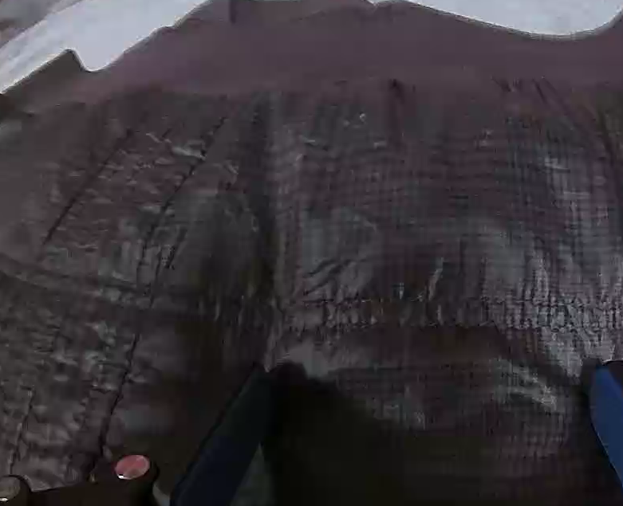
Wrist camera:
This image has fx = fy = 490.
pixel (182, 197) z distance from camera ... 152 millimeters
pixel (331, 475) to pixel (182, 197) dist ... 94 millimeters
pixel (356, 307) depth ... 119 millimeters
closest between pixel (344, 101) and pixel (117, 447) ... pixel (117, 447)
